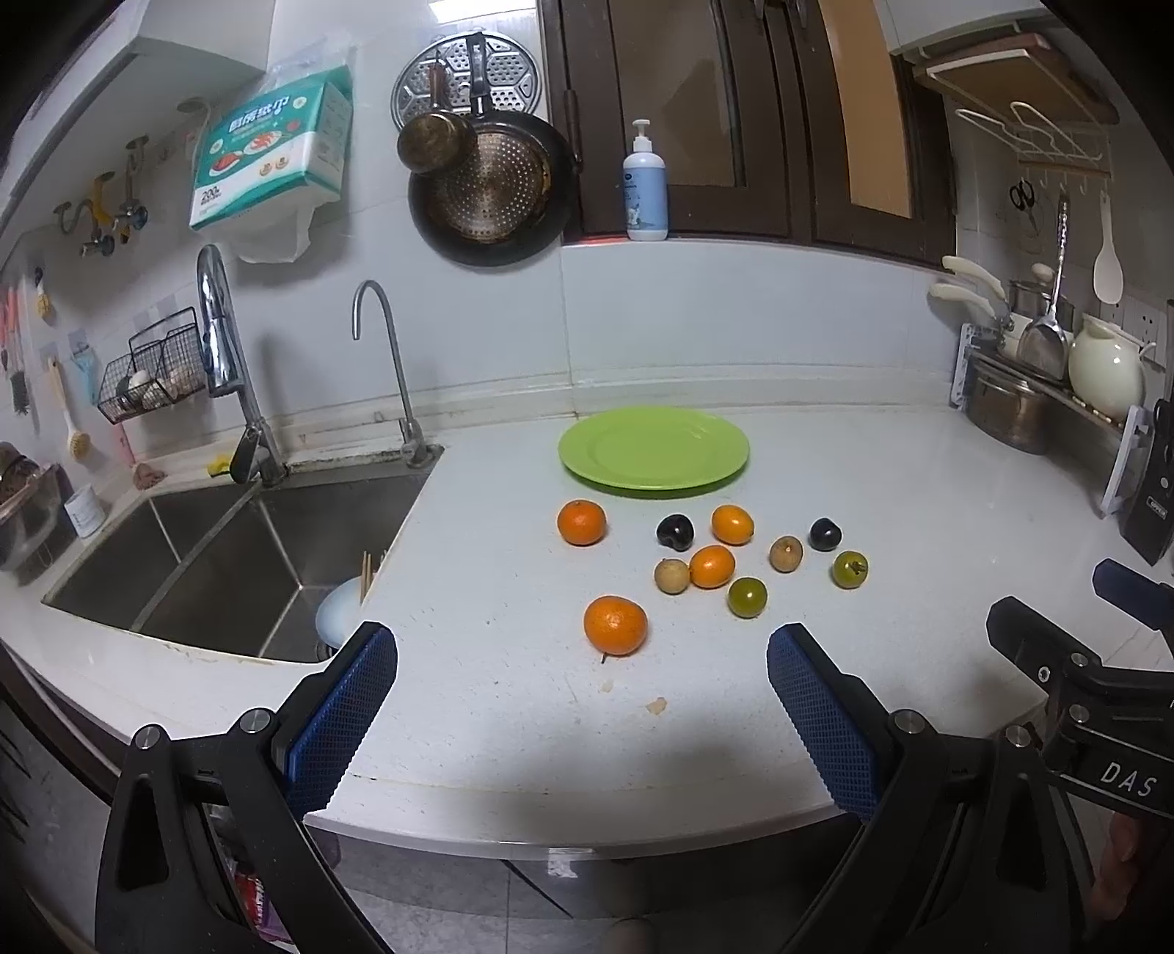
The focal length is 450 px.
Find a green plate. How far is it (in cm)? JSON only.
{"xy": [629, 448], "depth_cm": 52.9}
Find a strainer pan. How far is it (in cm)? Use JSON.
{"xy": [499, 207], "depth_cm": 47.2}
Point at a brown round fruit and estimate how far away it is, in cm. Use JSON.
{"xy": [784, 551], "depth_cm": 32.0}
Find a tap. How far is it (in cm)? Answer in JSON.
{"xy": [258, 455], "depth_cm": 55.2}
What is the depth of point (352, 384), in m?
0.63
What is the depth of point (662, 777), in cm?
20.2
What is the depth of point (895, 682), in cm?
22.2
